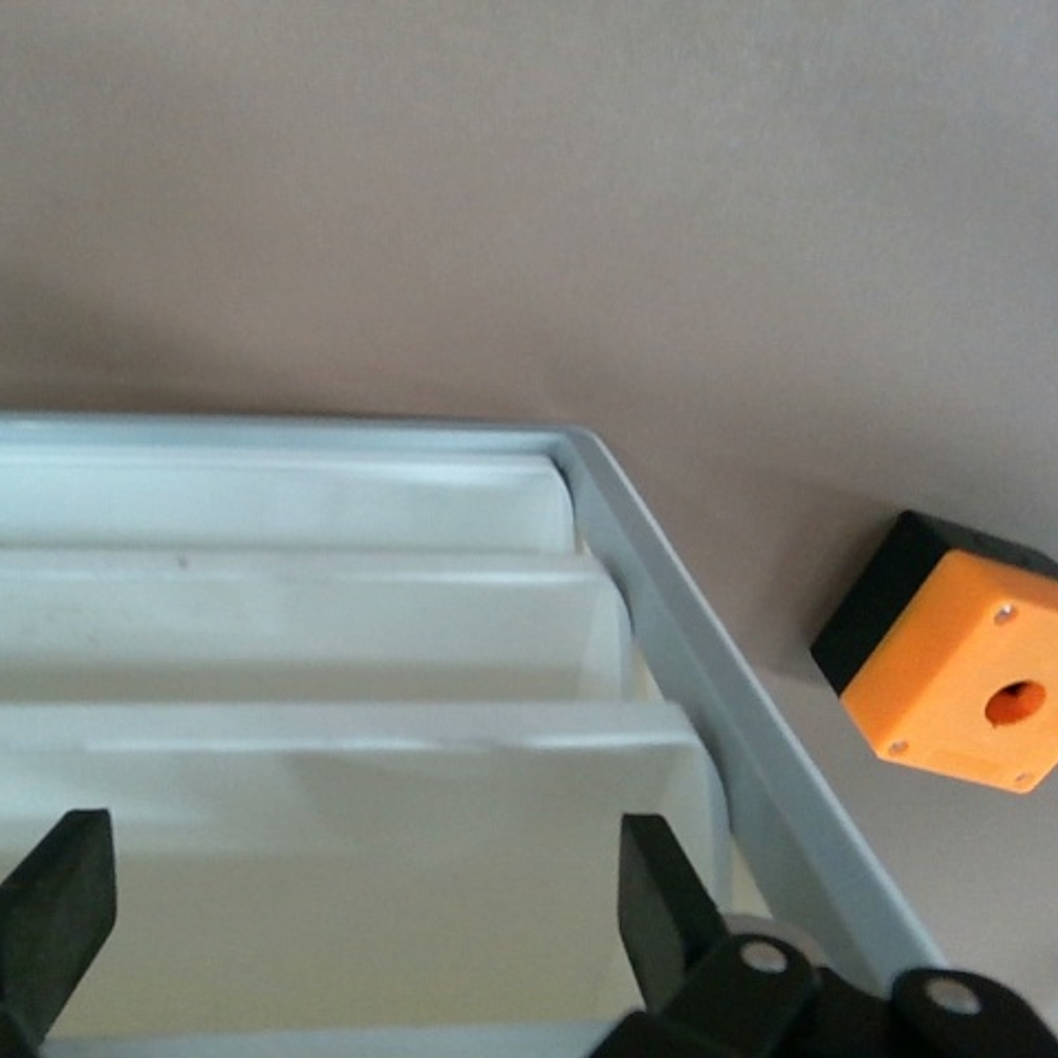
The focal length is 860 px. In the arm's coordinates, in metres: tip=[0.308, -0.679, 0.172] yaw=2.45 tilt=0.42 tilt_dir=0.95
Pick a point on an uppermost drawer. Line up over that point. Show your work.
Uppermost drawer: pixel (351, 904)
Where the gripper would land: (371, 786)
Offset right in the image ≈ -0.006 m
Offset up in the image ≈ -0.038 m
Image right, in the arm's axes = (cos(yaw), sin(yaw)) = (cos(2.45), sin(2.45)) = (-0.770, 0.638)
Image up, in the arm's axes = (-sin(yaw), cos(yaw)) = (-0.638, -0.770)
Move = offset right · image right + offset up · image up = -0.006 · (-0.770, 0.638) + (-0.038) · (-0.638, -0.770) = (0.029, 0.025) m
New position = tip + move = (0.308, -0.679) + (0.029, 0.025) = (0.337, -0.654) m
Length of the move = √(0.029² + 0.025²) = 0.038 m
Lined up to begin with (within 0.02 m)? 0.038 ≥ 0.02, so no
